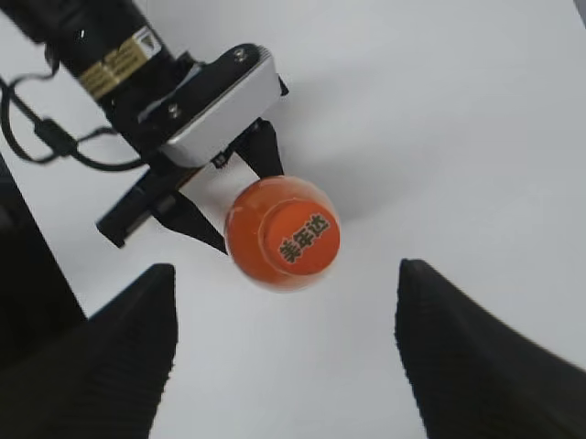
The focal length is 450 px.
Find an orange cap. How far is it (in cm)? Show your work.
Position in the image: (299, 241)
Endpoints: (261, 237), (340, 237)
Span in pixels = 340 − 261 = 79 px
Actual span ≈ 3.1 cm
Depth = focal length × actual span / span in pixels = 450 × 3.1 / 79 = 17.7 cm
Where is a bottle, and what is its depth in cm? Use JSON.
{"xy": [281, 221], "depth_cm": 17.3}
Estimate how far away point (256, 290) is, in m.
0.407
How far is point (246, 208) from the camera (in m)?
0.214
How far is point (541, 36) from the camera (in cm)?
45.4
